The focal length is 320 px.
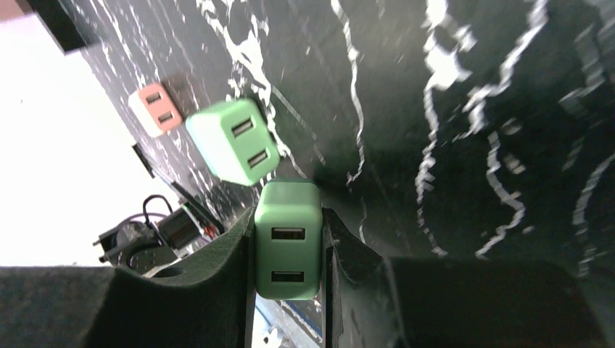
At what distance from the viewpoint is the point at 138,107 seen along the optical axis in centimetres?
27.2

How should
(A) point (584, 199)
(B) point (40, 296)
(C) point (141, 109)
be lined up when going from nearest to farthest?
1. (B) point (40, 296)
2. (A) point (584, 199)
3. (C) point (141, 109)

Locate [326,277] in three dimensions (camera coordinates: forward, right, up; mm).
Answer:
(121, 7, -39)

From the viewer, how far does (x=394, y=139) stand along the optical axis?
0.333ft

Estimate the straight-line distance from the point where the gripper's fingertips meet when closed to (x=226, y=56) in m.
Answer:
0.08

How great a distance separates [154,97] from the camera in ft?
0.88

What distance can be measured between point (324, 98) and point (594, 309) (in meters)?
0.10

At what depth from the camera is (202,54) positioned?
17.5cm

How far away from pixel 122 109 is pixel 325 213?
561 mm

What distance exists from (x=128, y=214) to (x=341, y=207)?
2.550 feet

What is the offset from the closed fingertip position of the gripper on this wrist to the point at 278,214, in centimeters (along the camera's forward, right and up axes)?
(-2.9, -0.4, 0.3)

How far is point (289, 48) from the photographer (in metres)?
0.12

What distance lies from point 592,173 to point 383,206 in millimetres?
70

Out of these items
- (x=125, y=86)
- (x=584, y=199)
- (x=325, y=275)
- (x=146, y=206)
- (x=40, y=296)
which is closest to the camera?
(x=40, y=296)

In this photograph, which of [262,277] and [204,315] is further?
[262,277]

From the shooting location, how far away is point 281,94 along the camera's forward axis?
0.14 meters

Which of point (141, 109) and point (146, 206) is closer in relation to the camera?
point (141, 109)

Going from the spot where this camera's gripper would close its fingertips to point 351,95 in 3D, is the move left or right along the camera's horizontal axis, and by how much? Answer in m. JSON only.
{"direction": "right", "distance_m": 0.022}

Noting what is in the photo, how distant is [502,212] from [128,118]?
24.10 inches

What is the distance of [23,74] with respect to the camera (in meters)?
0.56

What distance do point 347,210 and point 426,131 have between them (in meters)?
0.07

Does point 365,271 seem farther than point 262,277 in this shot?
No

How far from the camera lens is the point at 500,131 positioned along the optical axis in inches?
2.90

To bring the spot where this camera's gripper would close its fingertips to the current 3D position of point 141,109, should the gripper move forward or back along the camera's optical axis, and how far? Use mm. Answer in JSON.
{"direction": "forward", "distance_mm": 122}

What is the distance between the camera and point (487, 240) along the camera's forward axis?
0.10 metres

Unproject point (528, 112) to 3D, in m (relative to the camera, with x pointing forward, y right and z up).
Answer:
(0.067, 0.047, 0.014)

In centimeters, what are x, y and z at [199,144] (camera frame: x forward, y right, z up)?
(17.5, -6.0, 1.8)
